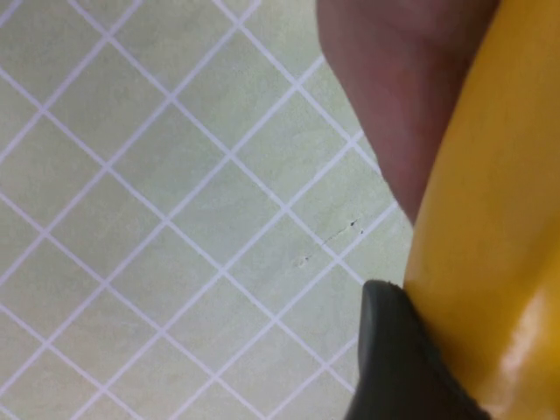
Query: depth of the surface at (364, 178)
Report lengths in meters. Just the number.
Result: 0.273
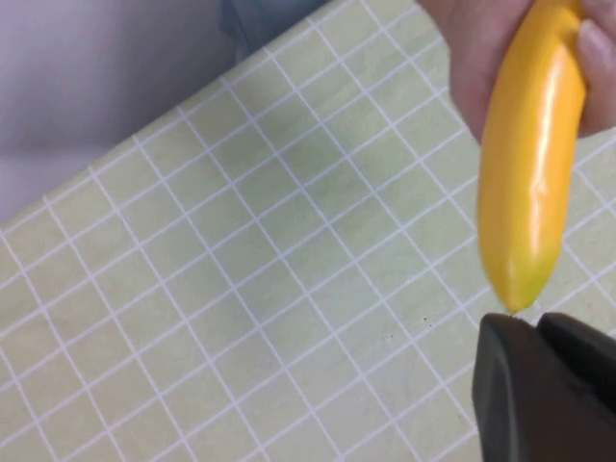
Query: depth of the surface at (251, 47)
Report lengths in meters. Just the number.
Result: 0.580
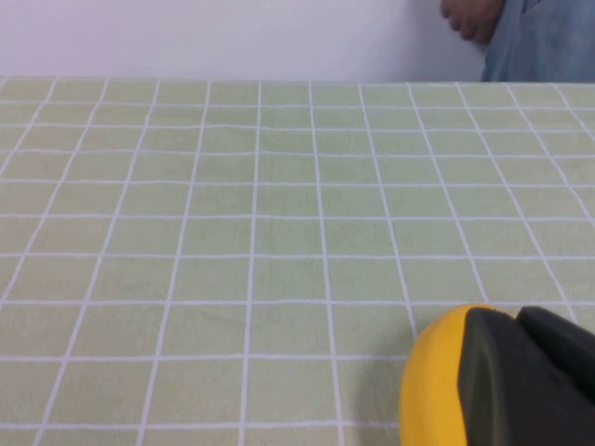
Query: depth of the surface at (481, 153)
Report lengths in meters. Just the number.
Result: 0.472
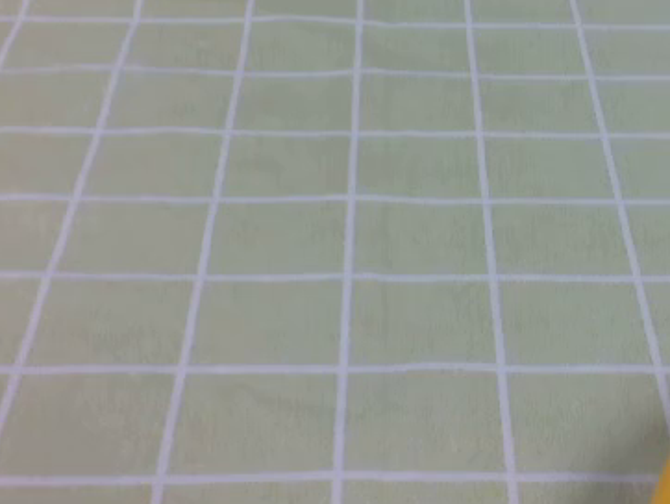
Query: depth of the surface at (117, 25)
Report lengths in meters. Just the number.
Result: 0.494
